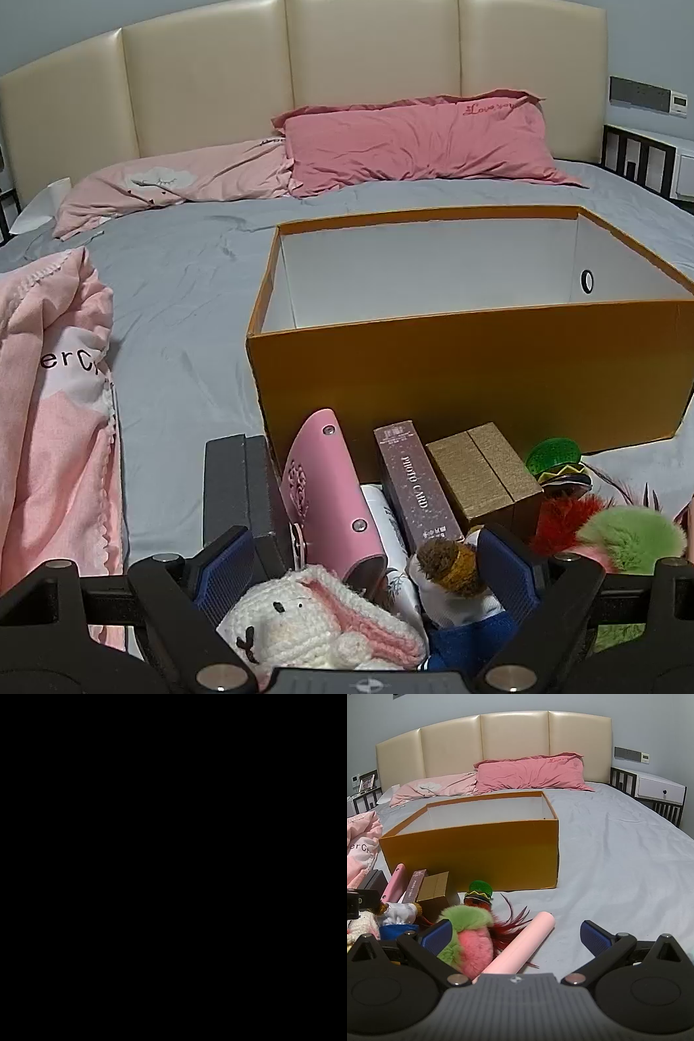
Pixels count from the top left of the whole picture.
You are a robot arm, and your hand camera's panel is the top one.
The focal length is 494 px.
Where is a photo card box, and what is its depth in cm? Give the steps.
Pixel: (418, 483)
Edge pixels: (390, 497), (436, 476)
Apparent span = √((436 - 390)² + (497 - 476)²) = 51 px
Actual span ≈ 2.6 cm
Depth = focal length × actual span / apparent span = 494 × 2.6 / 51 = 25.2 cm
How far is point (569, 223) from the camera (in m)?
0.428
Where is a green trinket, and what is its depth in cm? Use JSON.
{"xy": [553, 456], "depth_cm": 29.8}
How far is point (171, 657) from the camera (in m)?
0.064
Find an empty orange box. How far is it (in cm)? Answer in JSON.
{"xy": [484, 367], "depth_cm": 27.2}
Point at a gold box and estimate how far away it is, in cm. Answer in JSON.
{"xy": [484, 468], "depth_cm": 25.4}
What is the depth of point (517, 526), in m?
0.243
